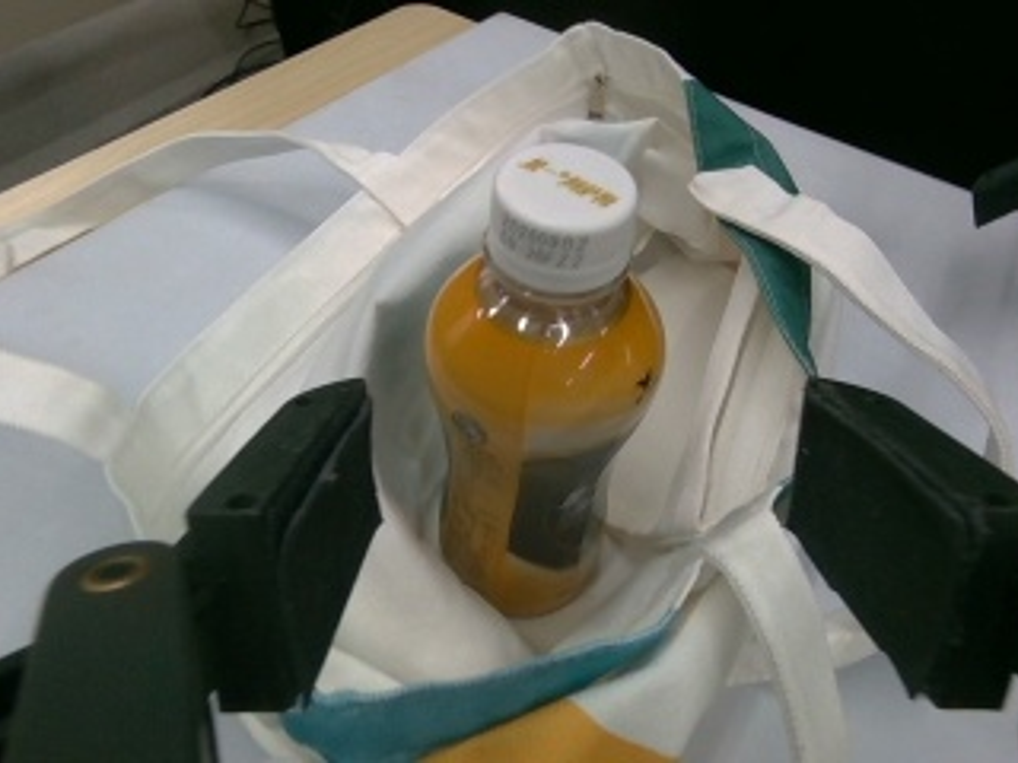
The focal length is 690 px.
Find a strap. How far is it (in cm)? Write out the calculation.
Pixel: (739, 195)
Opposite edges: (728, 169), (995, 406)
Size in the image = √((995 - 728)² + (406 - 169)²) = 357 px
Physical size ≈ 12.3 cm
Depth = focal length × physical size / size in the image = 690 × 12.3 / 357 = 23.8 cm
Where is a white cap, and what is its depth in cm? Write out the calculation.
Pixel: (561, 198)
Opposite edges: (561, 144), (561, 294)
Size in the image = 294 - 144 = 150 px
Physical size ≈ 3.2 cm
Depth = focal length × physical size / size in the image = 690 × 3.2 / 150 = 14.7 cm
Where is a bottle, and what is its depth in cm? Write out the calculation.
Pixel: (545, 335)
Opposite edges: (431, 379), (656, 379)
Size in the image = 656 - 431 = 225 px
Physical size ≈ 5.3 cm
Depth = focal length × physical size / size in the image = 690 × 5.3 / 225 = 16.3 cm
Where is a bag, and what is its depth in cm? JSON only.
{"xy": [590, 681], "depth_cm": 15.6}
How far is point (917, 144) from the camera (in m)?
0.542
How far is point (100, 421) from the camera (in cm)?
20.9
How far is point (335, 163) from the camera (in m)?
0.321
